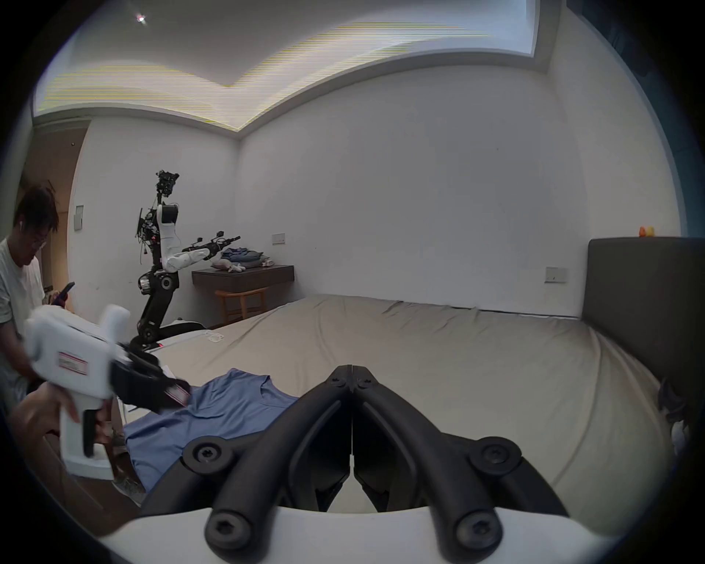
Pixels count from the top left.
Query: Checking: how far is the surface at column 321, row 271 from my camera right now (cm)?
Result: 169
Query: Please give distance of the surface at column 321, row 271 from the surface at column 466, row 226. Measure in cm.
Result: 113
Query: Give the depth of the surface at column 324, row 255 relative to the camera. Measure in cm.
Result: 165
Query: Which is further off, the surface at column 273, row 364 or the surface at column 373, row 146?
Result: surface at column 373, row 146
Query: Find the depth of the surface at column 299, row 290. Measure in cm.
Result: 183
